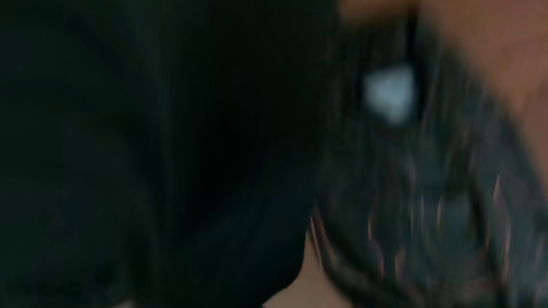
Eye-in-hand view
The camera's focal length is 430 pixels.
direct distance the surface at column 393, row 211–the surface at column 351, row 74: 4.7 inches
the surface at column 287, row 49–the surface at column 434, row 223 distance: 7.4 inches
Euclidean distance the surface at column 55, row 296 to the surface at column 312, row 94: 11.0 inches
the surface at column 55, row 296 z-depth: 13.2 inches
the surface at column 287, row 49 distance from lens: 14.9 inches
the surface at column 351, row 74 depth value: 14.9 inches
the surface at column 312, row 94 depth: 14.8 inches
